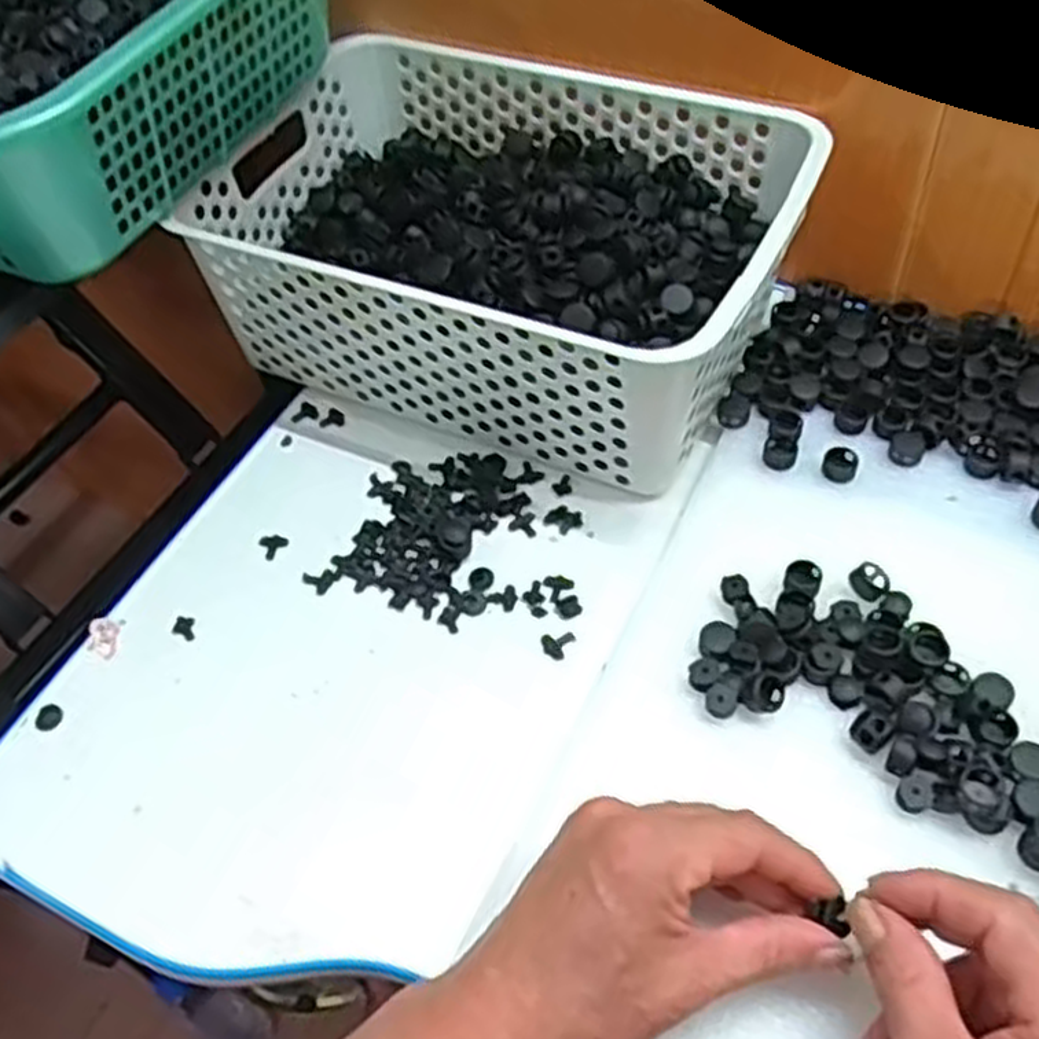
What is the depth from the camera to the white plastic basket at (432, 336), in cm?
58.8
